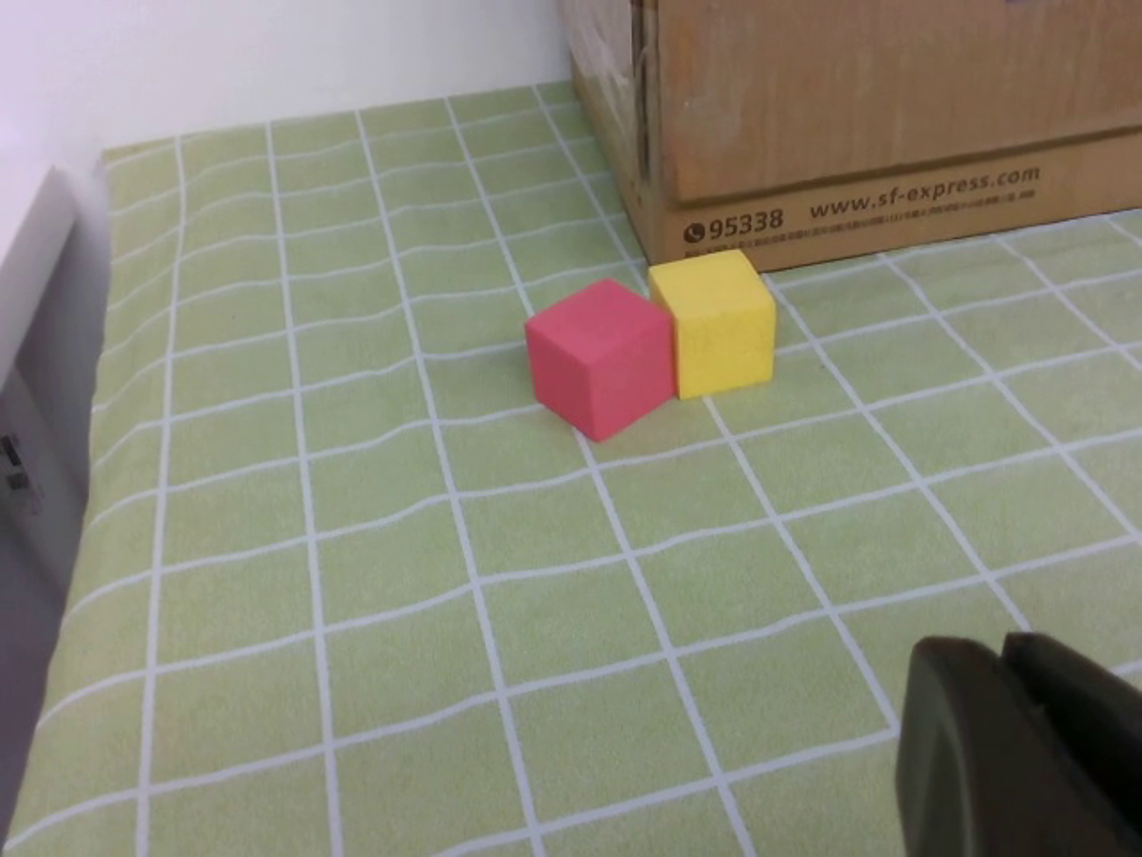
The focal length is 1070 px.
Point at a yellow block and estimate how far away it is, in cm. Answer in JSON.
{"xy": [712, 322], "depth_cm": 38.8}
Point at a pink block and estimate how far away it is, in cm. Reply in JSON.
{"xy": [600, 356], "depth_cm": 37.3}
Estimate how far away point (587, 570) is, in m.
0.347
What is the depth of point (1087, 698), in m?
0.095
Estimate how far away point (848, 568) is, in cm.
33.9
